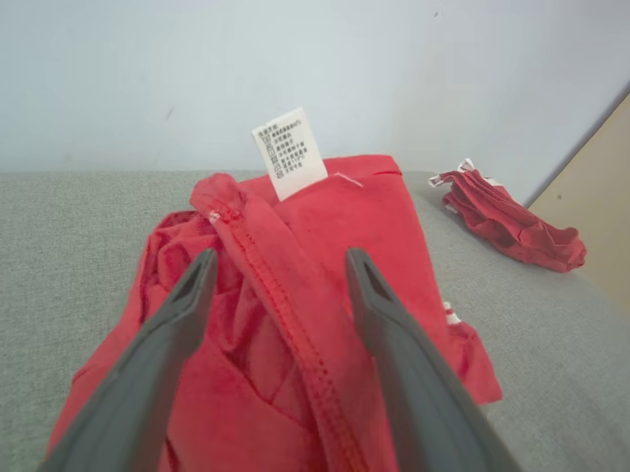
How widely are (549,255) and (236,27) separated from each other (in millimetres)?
451

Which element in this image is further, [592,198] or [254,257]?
[592,198]

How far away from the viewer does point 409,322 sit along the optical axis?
0.271ft

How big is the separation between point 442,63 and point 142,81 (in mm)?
509

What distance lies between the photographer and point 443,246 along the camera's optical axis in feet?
1.16

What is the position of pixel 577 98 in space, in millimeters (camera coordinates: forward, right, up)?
(919, 702, 368)

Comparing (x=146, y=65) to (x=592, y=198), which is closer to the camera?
(x=146, y=65)

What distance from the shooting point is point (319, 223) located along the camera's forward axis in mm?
146

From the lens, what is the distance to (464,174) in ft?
1.36

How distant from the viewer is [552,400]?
0.803 feet

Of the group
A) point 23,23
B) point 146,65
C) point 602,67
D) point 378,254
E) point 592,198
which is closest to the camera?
point 378,254

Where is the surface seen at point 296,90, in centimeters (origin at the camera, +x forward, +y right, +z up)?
(48.6, -2.8, 21.9)

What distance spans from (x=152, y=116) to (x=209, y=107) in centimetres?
7.6

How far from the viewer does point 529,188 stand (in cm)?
114.4

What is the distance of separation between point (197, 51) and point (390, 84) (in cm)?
33.5

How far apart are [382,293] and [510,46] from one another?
30.61 inches

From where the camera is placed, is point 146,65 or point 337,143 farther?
point 337,143

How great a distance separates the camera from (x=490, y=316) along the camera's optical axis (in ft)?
0.94

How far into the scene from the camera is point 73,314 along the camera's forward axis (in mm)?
145

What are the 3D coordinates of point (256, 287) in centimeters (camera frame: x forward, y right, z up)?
(11.8, -2.2, -1.9)

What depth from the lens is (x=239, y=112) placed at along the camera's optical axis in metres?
0.46

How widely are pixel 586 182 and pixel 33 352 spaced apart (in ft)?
4.64

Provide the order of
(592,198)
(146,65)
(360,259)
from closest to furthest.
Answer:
(360,259), (146,65), (592,198)
